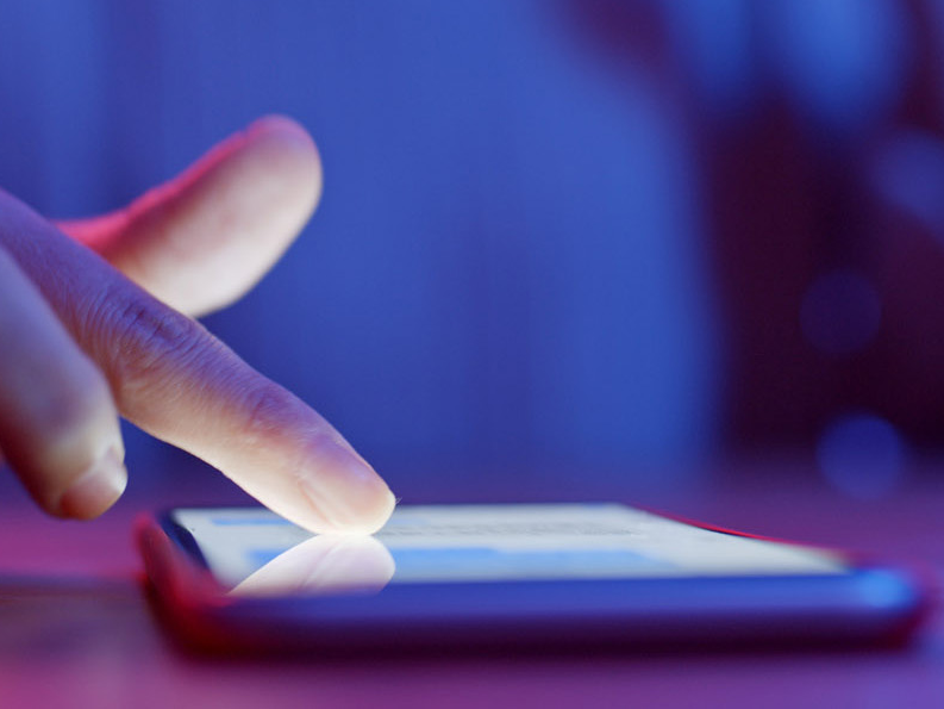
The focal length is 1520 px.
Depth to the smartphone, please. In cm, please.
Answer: roughly 24.0 cm
